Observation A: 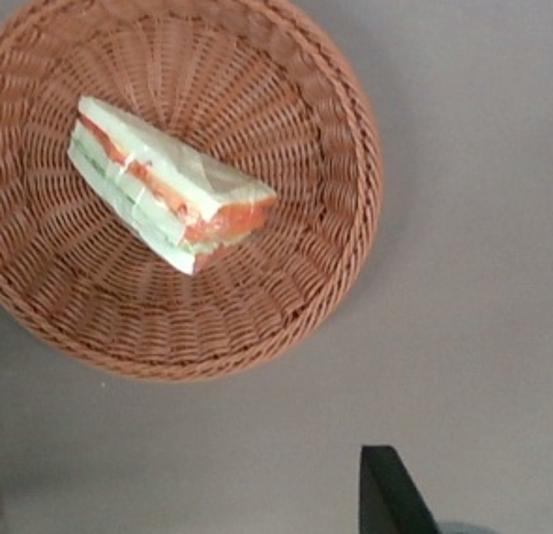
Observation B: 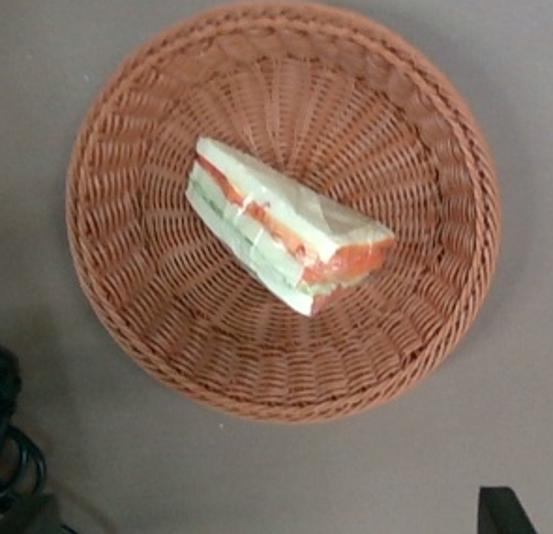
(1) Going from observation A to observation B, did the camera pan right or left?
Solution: left
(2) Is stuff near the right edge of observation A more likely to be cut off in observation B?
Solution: yes
